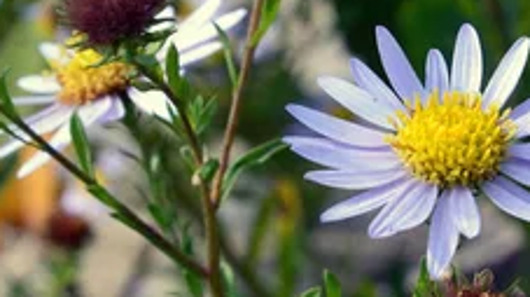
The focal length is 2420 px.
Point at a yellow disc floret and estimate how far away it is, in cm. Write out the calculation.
Location: (451, 139)
Opposite edges: (393, 134), (510, 146)
Span in pixels = √((510 − 393)² + (146 − 134)²) = 118 px
Physical span ≈ 1.2 cm
Depth = focal length × physical span ÷ span in pixels = 2420 × 1.2 ÷ 118 = 24.6 cm
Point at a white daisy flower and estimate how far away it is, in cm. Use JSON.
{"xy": [449, 146], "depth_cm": 24.9}
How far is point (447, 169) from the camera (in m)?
0.248
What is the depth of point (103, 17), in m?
0.235
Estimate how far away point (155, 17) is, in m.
0.240
